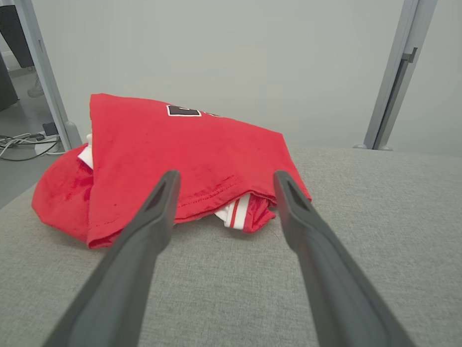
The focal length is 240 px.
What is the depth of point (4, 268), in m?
0.216
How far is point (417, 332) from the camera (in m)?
0.164
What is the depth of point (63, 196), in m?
0.248
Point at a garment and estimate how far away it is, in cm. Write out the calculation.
Position in the image: (158, 137)
Edge pixels: (43, 176), (288, 152)
Span in pixels = sqrt((288 - 43)**2 + (176 - 152)**2) = 246 px
Physical span ~ 28.2 cm
Distance from the camera = focal length * physical span / span in pixels = 240 * 28.2 / 246 = 27.5 cm
